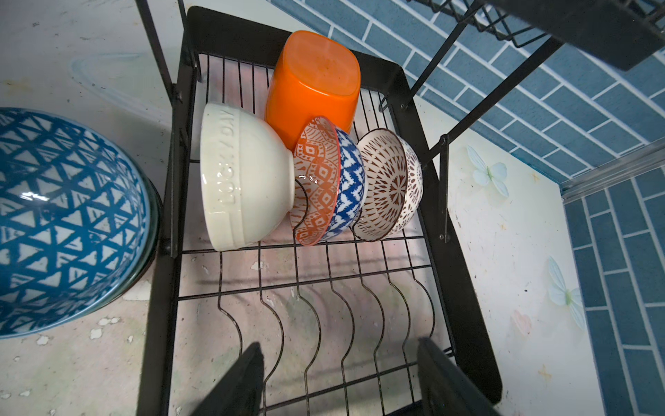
Prompt: How wide is the cream bowl at <248, 174>, so I know how far to open the claw? A rough figure will do.
Response: 0.07 meters.

Prompt: Which is nearer to the camera, would you say: the orange bowl at <315, 84> or the blue bowl at <352, 192>?
Response: The blue bowl.

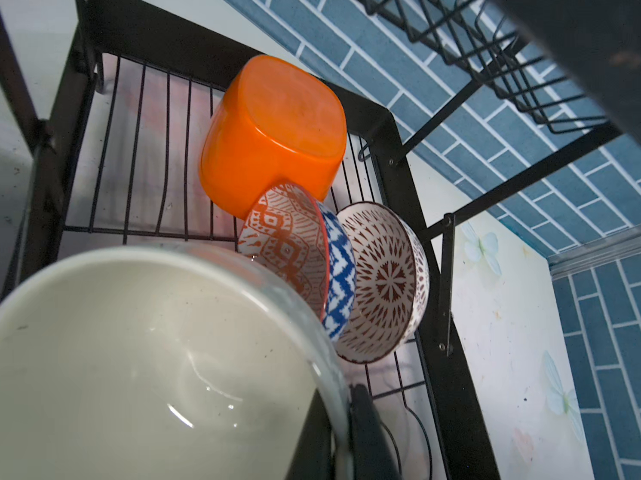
Prompt: How wide is the plain orange bowl, so I know how far to open the claw? A rough figure will do.
Response: 0.10 meters.

Prompt: Which is nearer to the camera, would you say: the dish rack at <130, 38> or the plain orange bowl?
Response: The plain orange bowl.

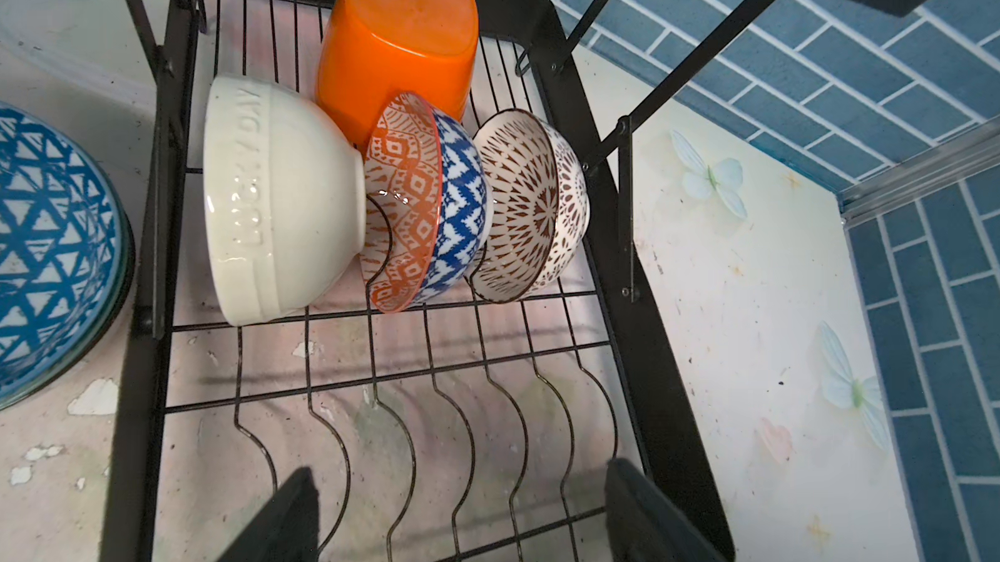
Prompt: Which is nearer to the camera, would you say: the cream bowl at <282, 166> or the dish rack at <532, 387>?
Response: The cream bowl.

